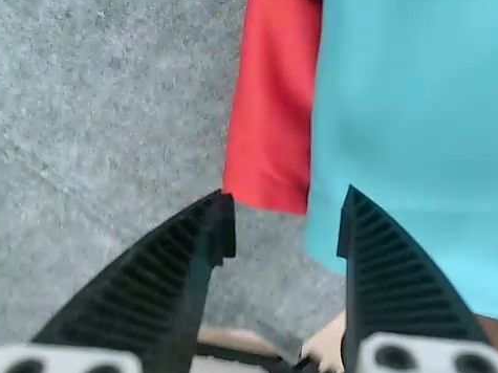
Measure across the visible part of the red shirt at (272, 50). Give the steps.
Physical size ≈ 2.9 cm
Endpoints: (241, 48), (317, 54)
Size in pixels = √((317 - 241)² + (54 - 48)²) = 76 px
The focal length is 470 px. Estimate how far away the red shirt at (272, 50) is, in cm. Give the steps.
Distance from the camera = focal length × physical size / size in pixels = 470 × 2.9 / 76 = 17.9 cm
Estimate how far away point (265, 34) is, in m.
0.172
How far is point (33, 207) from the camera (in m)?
0.248
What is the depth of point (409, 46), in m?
0.180
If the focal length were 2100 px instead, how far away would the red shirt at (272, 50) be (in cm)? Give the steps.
Distance from the camera = focal length × physical size / size in pixels = 2100 × 2.9 / 76 = 80.1 cm
